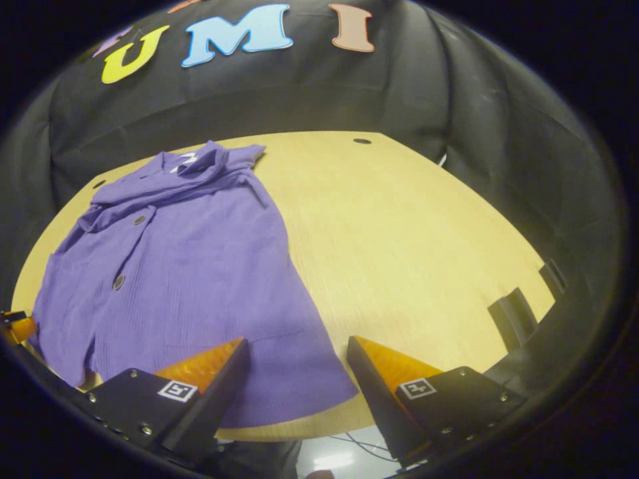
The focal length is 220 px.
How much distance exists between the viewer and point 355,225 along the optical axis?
0.27 m

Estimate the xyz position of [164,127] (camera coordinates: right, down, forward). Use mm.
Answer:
(-511, -445, 485)

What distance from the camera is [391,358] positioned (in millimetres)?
106

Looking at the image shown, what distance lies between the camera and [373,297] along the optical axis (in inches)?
7.43

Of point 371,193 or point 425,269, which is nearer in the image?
point 425,269

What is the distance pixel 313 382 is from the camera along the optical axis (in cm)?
12.4

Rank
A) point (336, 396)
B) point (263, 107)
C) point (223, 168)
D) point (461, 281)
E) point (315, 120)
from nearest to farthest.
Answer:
1. point (336, 396)
2. point (461, 281)
3. point (223, 168)
4. point (263, 107)
5. point (315, 120)

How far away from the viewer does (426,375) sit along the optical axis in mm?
79

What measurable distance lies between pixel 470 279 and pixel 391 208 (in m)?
0.16

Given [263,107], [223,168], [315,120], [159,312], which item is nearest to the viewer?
[159,312]

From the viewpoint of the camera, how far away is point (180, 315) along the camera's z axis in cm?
15.5

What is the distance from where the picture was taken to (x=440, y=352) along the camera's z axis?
0.14 metres

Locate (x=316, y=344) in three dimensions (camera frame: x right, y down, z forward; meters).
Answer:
(-0.001, 0.095, 0.151)

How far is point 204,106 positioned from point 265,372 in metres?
0.77

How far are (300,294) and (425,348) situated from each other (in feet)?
0.42

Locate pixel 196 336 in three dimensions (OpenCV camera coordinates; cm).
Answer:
(-10.3, 9.4, 14.3)

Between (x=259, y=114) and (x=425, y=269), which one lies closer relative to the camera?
(x=425, y=269)

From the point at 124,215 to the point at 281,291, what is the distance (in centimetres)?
30.9

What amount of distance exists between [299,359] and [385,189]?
0.31 meters

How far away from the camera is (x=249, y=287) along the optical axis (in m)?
0.19

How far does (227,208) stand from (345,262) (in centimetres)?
18.4

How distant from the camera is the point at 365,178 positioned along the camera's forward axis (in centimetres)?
37.2
